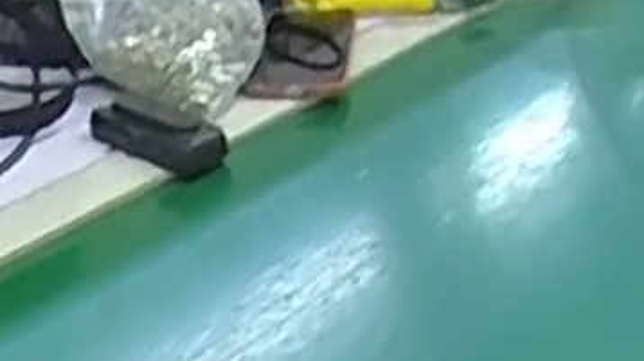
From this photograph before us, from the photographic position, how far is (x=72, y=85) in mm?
981

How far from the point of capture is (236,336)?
720 millimetres

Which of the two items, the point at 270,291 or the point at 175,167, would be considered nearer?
the point at 270,291

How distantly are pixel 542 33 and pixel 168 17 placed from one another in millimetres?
359

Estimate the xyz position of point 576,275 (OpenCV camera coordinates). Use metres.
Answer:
(0.170, 0.064, 0.871)

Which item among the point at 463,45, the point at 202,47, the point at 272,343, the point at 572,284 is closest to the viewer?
the point at 272,343

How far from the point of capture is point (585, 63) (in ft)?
3.809

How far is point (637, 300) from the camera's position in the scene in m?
0.799

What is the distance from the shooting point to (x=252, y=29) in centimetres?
101.9

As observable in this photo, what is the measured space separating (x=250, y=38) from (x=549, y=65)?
31.7 cm

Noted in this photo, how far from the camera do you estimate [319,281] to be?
29.95 inches

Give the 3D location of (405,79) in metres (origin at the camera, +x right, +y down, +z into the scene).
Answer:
(0.077, -0.093, 1.194)

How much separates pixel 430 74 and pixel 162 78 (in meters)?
0.312

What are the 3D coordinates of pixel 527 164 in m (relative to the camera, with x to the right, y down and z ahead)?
(0.140, -0.011, 0.890)

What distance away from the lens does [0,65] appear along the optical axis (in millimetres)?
993

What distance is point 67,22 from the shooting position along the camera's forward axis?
1020 millimetres

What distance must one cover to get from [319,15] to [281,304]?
1.538 ft

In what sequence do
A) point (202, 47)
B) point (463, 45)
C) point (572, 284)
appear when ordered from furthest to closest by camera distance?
point (463, 45) > point (202, 47) > point (572, 284)

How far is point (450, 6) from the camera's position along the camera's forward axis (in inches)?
45.97

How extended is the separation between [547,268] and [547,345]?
0.250 ft

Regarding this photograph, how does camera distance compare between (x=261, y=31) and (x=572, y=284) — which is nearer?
(x=572, y=284)

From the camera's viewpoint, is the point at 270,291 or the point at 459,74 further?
the point at 459,74

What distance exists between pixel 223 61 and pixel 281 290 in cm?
27.4
